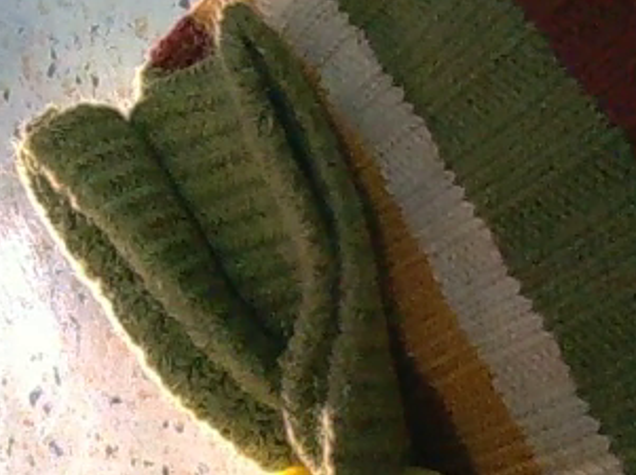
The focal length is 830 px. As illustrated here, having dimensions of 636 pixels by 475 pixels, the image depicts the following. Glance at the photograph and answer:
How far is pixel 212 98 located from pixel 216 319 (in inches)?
1.08

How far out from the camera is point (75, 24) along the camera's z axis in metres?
0.148

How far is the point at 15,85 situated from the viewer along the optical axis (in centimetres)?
16.3

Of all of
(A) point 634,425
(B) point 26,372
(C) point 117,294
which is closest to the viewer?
(A) point 634,425

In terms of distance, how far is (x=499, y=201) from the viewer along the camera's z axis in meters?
0.088

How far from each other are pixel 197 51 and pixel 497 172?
0.044 meters

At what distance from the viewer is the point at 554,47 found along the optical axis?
0.270ft

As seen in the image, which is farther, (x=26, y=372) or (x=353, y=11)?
(x=26, y=372)

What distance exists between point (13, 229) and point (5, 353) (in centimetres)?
2.7

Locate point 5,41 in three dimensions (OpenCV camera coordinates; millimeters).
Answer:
(-61, -39, 164)

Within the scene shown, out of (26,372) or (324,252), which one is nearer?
(324,252)

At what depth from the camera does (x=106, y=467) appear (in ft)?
0.512

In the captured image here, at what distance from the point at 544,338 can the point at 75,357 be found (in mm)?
101

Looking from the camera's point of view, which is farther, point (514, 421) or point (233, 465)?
point (233, 465)

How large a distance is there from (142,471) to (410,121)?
0.088 m

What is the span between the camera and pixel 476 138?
0.291 feet

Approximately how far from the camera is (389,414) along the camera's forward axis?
91 mm

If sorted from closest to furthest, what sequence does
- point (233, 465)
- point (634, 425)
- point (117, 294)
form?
1. point (634, 425)
2. point (117, 294)
3. point (233, 465)

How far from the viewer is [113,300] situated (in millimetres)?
103

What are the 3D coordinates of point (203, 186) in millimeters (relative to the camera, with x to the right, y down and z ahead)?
(-14, -6, 103)

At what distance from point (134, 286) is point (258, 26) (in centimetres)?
3.6

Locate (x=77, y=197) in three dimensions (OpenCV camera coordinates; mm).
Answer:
(-29, -5, 100)

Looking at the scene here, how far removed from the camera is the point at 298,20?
10.3cm
